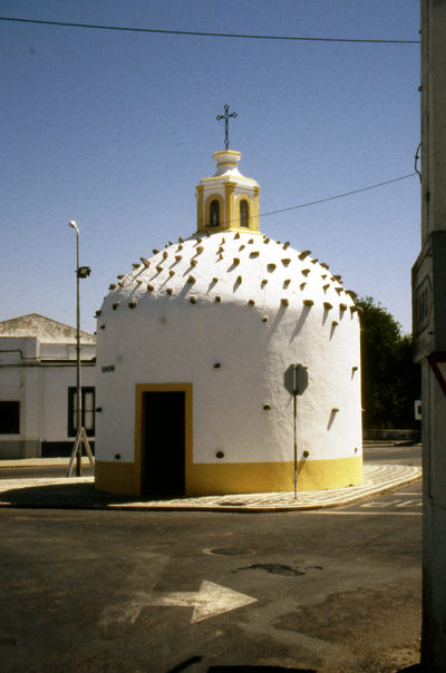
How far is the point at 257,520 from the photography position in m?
11.8

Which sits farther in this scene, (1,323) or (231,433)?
(1,323)

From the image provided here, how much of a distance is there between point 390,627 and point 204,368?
9.46m

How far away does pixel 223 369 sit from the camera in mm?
15047

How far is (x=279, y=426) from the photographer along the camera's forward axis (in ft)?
49.5

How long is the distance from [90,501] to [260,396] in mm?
4277

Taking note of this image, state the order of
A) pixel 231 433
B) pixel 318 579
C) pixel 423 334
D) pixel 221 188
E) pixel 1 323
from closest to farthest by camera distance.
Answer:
pixel 423 334 → pixel 318 579 → pixel 231 433 → pixel 221 188 → pixel 1 323

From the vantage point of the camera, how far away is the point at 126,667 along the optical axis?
5141 mm

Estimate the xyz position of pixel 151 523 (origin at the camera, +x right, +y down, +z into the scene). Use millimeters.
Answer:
(-1239, 3219, 11703)

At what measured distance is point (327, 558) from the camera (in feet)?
28.3

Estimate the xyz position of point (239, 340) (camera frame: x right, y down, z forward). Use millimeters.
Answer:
(360, 87, 15125)

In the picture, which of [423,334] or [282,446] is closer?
[423,334]

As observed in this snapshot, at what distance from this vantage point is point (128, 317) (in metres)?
15.9

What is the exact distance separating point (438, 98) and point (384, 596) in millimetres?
4801

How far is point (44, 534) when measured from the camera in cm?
1073

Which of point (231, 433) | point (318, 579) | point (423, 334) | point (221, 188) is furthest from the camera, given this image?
point (221, 188)

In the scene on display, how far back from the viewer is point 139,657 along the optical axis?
17.5 feet

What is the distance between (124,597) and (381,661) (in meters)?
2.83

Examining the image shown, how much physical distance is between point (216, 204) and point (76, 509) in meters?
9.99

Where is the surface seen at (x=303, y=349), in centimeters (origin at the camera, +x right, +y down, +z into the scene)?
(186, 29, 1559)

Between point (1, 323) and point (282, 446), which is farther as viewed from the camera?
point (1, 323)

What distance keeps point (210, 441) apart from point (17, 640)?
926 centimetres

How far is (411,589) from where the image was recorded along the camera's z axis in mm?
7160
